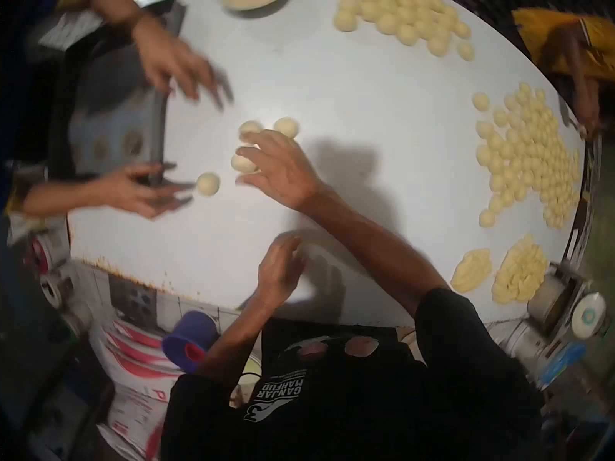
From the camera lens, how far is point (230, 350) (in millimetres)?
370

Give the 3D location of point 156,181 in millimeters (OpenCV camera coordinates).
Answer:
(-317, -102, 413)

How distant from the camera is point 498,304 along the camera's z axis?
629 millimetres

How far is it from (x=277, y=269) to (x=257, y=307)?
92 mm

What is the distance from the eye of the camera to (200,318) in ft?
4.73

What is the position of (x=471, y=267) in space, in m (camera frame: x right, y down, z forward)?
(0.462, 0.106, 0.544)

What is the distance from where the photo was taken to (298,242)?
0.44m

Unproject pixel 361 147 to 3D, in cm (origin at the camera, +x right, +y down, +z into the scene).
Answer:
(11.3, -17.4, 46.6)

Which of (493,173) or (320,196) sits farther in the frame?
(493,173)

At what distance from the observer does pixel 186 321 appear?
54.63 inches

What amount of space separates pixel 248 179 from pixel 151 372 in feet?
4.11

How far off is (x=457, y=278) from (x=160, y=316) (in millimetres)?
1802

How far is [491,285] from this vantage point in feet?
1.98

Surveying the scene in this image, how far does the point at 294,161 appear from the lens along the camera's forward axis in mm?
346

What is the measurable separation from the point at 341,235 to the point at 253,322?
23.9cm

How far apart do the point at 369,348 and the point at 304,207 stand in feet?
0.80

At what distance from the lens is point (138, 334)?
4.224 feet

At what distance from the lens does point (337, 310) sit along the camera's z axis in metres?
0.57

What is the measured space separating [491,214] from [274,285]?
1.925 feet
